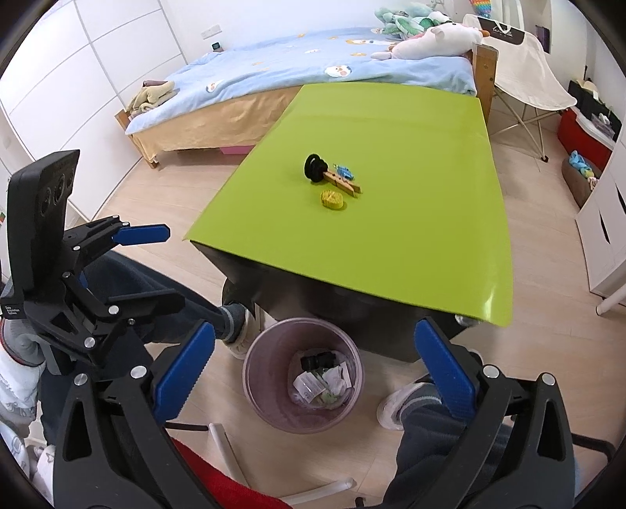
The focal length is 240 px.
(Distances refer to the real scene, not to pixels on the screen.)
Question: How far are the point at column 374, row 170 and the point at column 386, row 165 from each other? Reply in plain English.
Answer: It's about 2.3 cm.

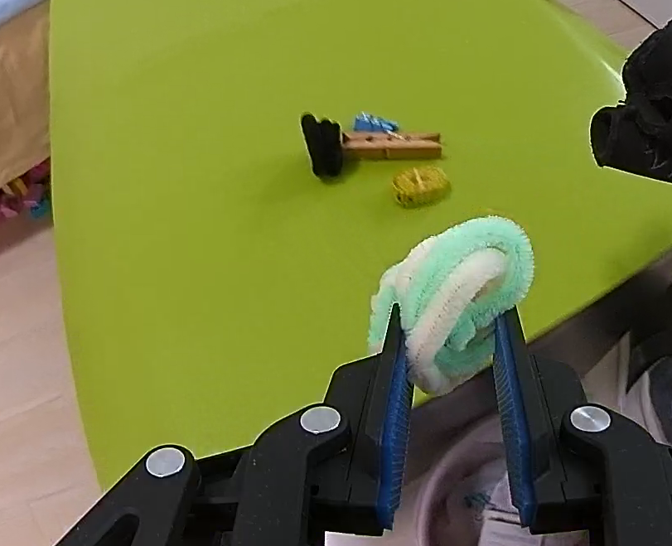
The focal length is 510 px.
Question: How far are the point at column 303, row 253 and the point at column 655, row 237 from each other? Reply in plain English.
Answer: It's about 20.3 cm.

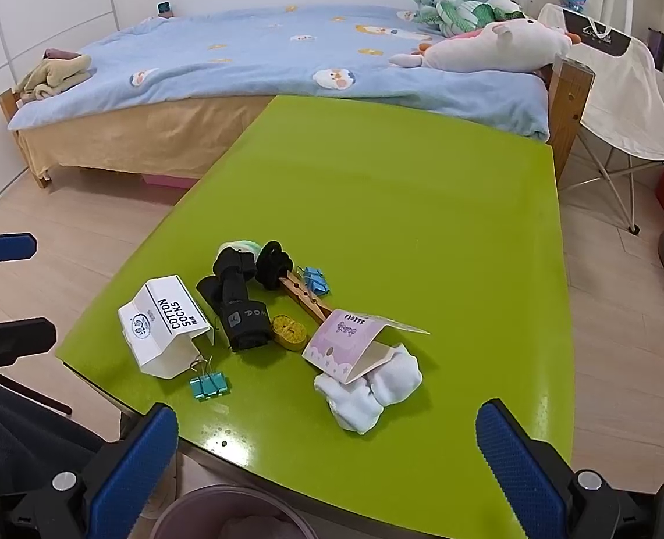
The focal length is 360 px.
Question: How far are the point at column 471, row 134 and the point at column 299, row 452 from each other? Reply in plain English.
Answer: It's about 50.6 cm.

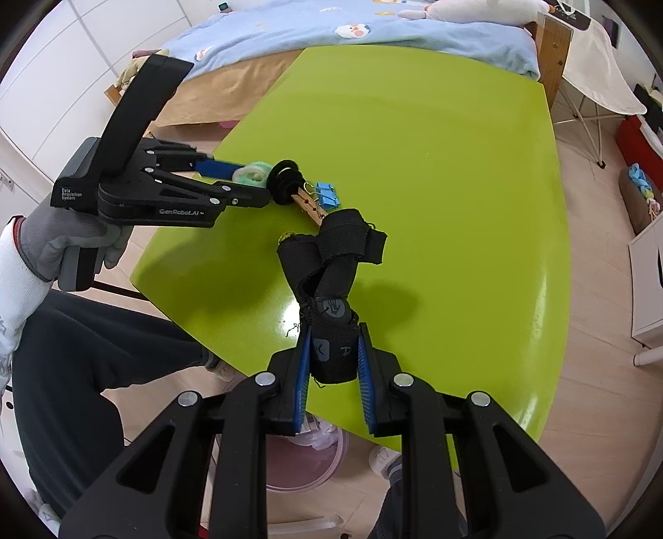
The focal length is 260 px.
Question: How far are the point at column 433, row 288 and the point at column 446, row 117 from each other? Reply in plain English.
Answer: It's about 21.4 cm.

